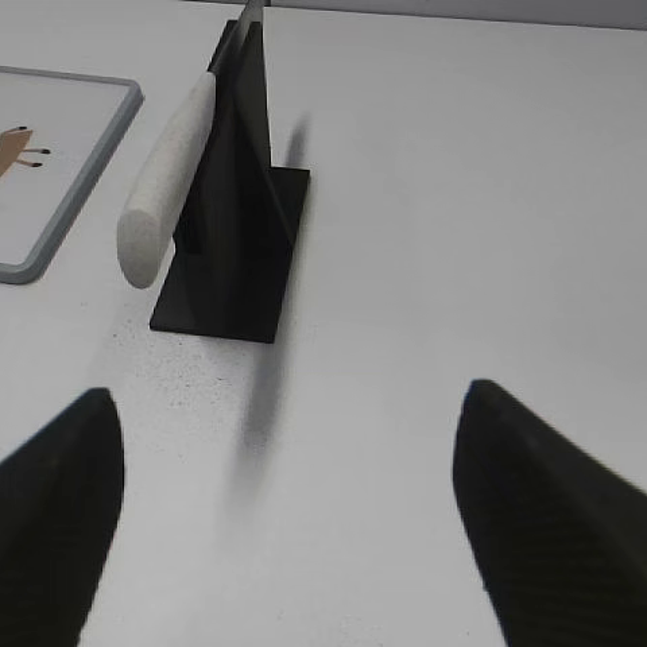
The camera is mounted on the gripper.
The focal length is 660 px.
the handle grip opening (cm)	2
the handle z-depth (cm)	27
